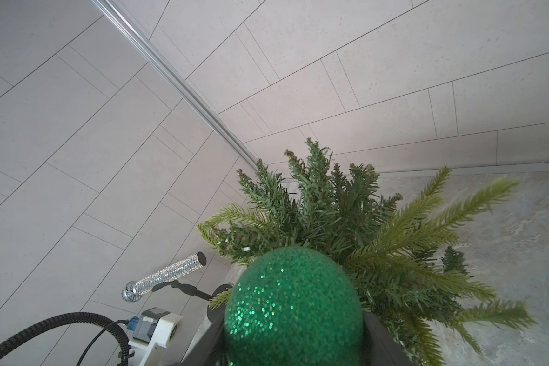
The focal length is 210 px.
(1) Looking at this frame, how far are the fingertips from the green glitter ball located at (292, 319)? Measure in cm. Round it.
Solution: 3 centimeters
